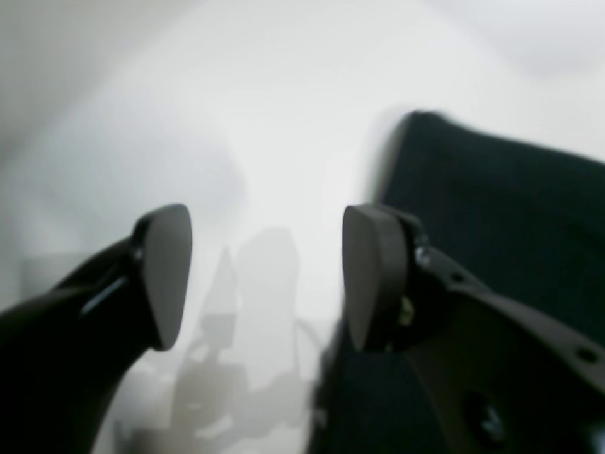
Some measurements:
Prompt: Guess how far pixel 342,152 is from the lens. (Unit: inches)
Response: Around 7.3 inches.

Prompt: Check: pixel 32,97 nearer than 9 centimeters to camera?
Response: no

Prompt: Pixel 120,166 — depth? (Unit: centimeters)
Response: Looks like 17.6 centimeters.

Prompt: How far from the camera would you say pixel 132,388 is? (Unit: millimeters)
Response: Pixel 132,388 sits about 168 millimeters away.

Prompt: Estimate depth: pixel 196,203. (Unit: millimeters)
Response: That's 178 millimeters.

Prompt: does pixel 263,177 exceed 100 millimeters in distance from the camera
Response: yes

